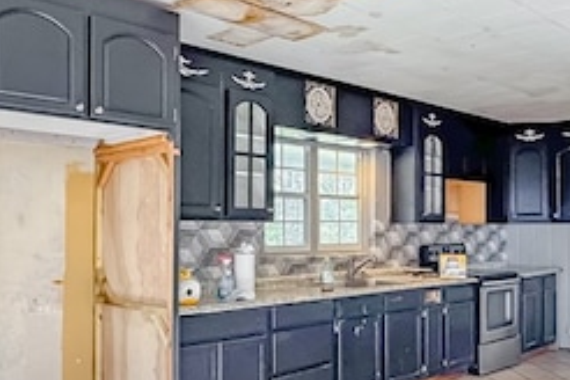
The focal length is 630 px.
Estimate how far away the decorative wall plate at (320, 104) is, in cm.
488.7
